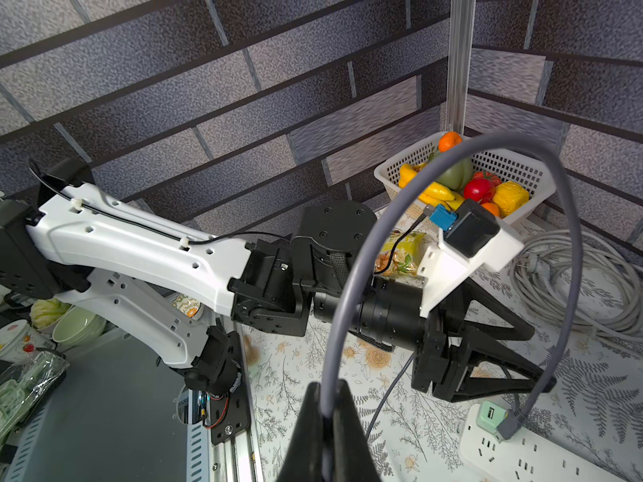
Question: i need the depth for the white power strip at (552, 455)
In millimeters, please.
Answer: 337 millimeters

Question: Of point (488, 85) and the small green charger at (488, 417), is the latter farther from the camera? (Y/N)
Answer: N

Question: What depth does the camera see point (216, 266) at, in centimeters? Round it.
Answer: 26 centimeters

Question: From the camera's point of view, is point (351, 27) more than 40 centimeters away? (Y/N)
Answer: Y

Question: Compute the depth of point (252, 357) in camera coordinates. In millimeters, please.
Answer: 573 millimeters

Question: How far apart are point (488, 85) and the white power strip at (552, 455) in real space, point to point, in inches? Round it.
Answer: 27 inches

